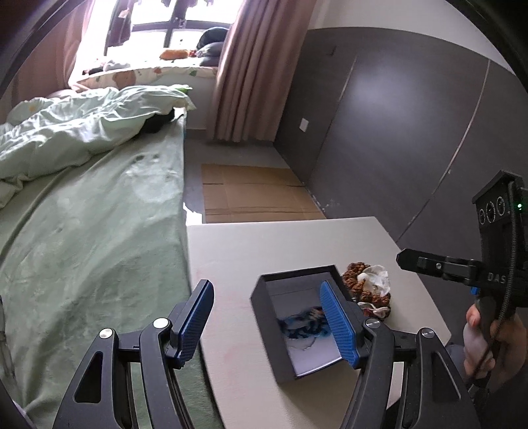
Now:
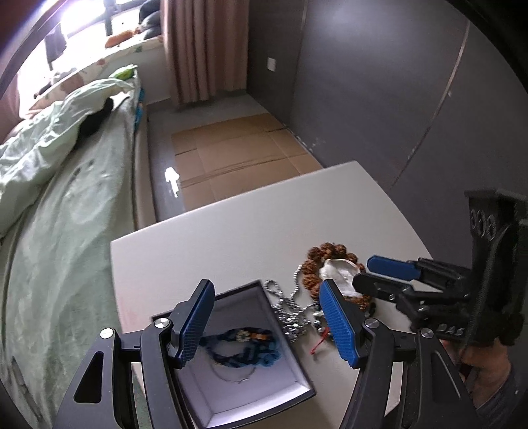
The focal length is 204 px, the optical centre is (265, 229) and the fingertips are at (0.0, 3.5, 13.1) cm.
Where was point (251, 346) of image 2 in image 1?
[315, 320]
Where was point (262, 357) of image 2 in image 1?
[323, 328]
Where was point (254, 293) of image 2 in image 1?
[328, 276]
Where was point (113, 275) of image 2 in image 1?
[187, 251]
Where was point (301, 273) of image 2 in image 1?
[345, 277]
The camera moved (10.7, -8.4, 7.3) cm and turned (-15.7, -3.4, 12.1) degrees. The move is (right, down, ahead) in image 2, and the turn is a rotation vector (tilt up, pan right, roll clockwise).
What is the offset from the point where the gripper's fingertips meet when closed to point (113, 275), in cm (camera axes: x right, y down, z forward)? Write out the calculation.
Same point in image 1: (187, 251)
Lens distortion: too large to triangulate
Depth by eye ≈ 20.6 cm
Right of the camera ≈ -19.9 cm
Down from the camera ≈ 6.0 cm
From the fingertips = (right, down, depth) - fingertips = (-19.9, 6.0, 20.6) - (0.0, 3.5, 13.1) = (-19.9, 2.5, 7.5) cm
Between the fingers? no
